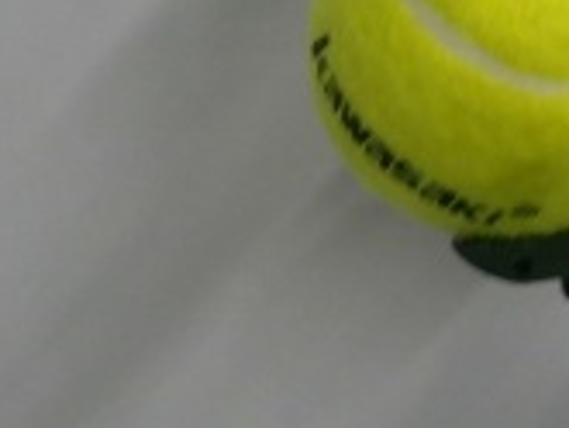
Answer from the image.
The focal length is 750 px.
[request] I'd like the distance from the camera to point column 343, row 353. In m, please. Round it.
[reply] about 0.21m
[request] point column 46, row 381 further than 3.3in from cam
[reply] yes
